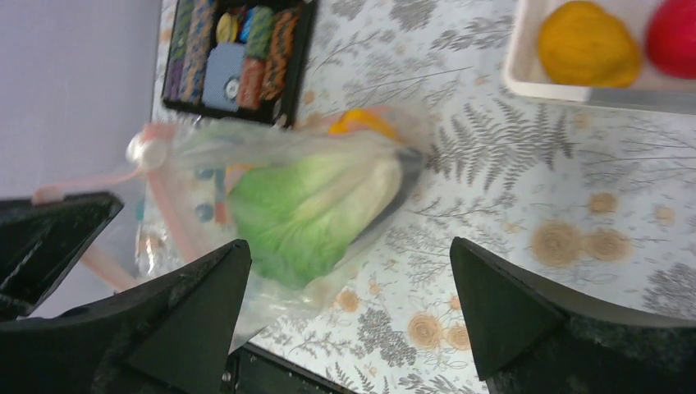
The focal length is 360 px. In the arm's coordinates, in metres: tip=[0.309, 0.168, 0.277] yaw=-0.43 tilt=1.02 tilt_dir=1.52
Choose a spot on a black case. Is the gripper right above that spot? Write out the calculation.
Black case: pixel (281, 107)
Spot straight below the gripper: (484, 225)
Offset right in the picture: about -0.259 m
Offset up in the picture: about 0.163 m
Picture right, in the arm's axes = (cos(yaw), sin(yaw)) = (cos(-0.43), sin(-0.43)) = (0.909, -0.417)
Picture up, in the arm's axes = (-sin(yaw), cos(yaw)) = (0.417, 0.909)
Move = offset right * picture right + offset up * picture up = -0.259 * (0.909, -0.417) + 0.163 * (0.417, 0.909) = (-0.167, 0.256) m
Target = tip + move = (0.309, 0.168) + (-0.167, 0.256) = (0.142, 0.424) m
Distance to move = sqrt((-0.167)^2 + 0.256^2) = 0.306 m
Lined up (within 0.02 m)? 0.306 >= 0.02, so no
